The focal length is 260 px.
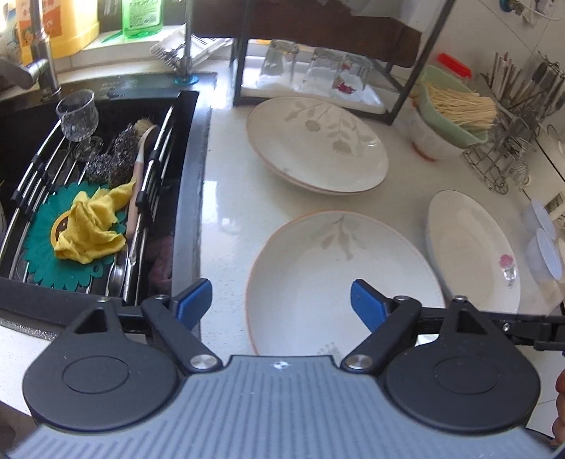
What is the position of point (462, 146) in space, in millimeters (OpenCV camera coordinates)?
(297, -124, 349)

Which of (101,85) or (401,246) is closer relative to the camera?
(401,246)

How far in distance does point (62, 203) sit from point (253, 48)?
42.6 cm

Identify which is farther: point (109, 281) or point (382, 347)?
point (109, 281)

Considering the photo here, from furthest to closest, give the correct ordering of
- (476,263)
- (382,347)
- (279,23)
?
(279,23), (476,263), (382,347)

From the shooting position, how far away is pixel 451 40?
41.6cm

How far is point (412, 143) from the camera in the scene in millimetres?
431

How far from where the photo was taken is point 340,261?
0.832ft

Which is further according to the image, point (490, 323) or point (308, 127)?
point (308, 127)

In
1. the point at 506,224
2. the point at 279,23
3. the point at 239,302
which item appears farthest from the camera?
the point at 506,224

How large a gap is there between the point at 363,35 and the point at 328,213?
34.9 cm

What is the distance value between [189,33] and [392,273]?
0.44 m

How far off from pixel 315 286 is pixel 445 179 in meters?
0.33

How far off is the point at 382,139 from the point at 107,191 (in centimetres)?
43.8

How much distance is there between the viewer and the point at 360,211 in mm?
303

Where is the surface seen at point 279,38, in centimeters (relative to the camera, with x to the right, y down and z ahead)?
(-0.5, -29.9, 35.8)

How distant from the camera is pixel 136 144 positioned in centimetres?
34.5

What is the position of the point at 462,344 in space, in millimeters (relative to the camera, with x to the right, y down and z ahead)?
(52, 35, 58)

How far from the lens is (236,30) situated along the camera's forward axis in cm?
33.0

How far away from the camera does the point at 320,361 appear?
60mm

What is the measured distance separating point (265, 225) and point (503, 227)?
45.4 centimetres

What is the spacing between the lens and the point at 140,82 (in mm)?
371

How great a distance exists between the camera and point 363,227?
255mm
